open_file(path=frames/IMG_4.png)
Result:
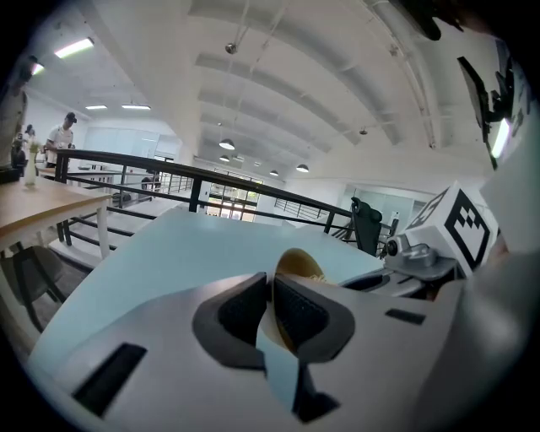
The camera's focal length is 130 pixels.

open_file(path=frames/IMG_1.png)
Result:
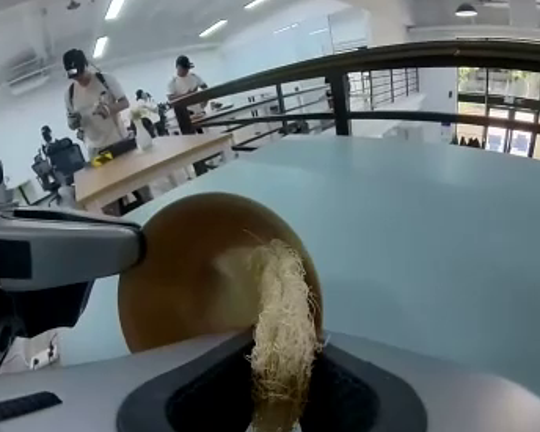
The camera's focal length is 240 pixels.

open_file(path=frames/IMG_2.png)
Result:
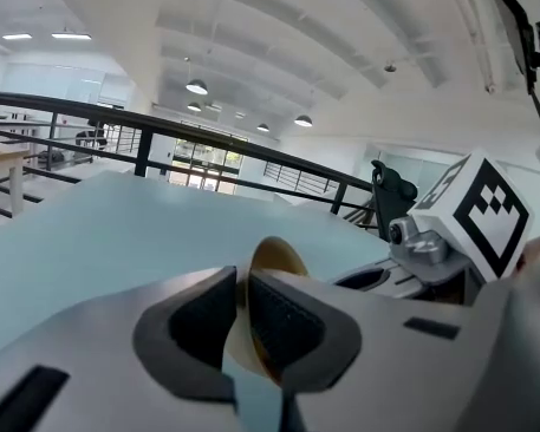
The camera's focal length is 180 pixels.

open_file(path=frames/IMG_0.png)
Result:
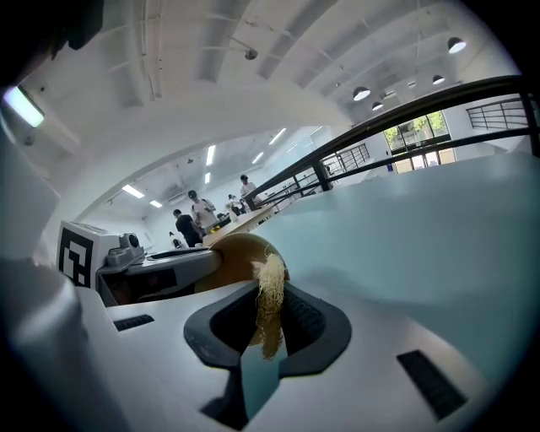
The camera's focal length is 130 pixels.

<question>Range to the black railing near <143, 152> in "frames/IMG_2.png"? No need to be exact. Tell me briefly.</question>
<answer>Depth: 0.7 meters.</answer>
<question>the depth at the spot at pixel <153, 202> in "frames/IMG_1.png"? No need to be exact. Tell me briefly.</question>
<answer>Approximately 0.6 meters.</answer>
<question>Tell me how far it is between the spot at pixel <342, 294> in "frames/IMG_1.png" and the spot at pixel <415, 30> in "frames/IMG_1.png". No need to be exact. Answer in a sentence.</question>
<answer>They're about 7.6 meters apart.</answer>
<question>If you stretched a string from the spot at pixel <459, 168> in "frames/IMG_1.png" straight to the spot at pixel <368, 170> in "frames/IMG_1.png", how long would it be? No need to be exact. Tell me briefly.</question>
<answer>roughly 0.2 meters</answer>
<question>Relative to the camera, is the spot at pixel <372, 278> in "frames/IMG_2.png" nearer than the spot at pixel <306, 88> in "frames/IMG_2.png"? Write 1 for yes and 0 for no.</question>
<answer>1</answer>
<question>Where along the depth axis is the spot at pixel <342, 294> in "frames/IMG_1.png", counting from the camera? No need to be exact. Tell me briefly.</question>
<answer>Somewhere near 0.2 meters.</answer>
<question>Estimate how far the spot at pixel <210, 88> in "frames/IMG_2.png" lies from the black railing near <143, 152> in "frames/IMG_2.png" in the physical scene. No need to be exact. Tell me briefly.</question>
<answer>Best guess: 5.9 meters.</answer>
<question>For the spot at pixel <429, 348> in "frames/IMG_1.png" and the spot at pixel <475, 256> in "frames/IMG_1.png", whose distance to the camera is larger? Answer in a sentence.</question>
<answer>The spot at pixel <475, 256> in "frames/IMG_1.png" is further.</answer>
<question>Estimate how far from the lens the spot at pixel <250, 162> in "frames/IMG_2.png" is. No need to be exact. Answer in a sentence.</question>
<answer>I'd say 7.4 meters.</answer>
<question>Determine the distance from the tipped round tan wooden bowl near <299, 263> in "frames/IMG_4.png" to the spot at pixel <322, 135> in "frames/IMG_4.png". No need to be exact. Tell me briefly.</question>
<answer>About 5.4 meters, straight-line.</answer>
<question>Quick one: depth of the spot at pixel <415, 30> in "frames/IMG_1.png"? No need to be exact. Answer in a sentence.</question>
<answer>That's 4.6 meters.</answer>
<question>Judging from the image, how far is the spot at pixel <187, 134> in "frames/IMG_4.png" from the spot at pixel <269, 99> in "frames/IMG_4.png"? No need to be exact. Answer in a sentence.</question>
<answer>The distance is about 3.2 meters.</answer>
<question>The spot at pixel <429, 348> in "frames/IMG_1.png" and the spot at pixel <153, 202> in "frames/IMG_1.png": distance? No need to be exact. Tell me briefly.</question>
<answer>Around 0.6 meters.</answer>
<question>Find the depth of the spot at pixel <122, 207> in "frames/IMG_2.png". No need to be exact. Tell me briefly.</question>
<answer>Around 0.3 meters.</answer>
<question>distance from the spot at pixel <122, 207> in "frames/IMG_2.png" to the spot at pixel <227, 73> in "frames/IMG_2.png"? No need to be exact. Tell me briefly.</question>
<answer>Approximately 5.6 meters.</answer>
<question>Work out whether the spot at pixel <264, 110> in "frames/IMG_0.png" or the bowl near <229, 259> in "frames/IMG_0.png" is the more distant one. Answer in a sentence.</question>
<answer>It would be the spot at pixel <264, 110> in "frames/IMG_0.png".</answer>
